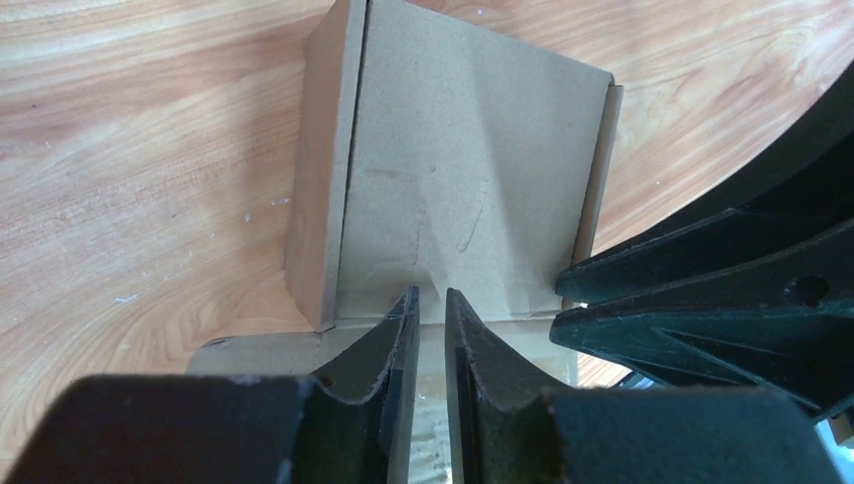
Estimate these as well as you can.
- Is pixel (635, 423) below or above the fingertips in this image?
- In the image, pixel (635, 423) is below the fingertips.
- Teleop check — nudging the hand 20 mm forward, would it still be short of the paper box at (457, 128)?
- Yes
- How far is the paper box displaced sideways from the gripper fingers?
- Roughly 9 mm right for the paper box.
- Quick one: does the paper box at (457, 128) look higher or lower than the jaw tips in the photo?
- In the photo, the paper box at (457, 128) appears higher than the jaw tips.
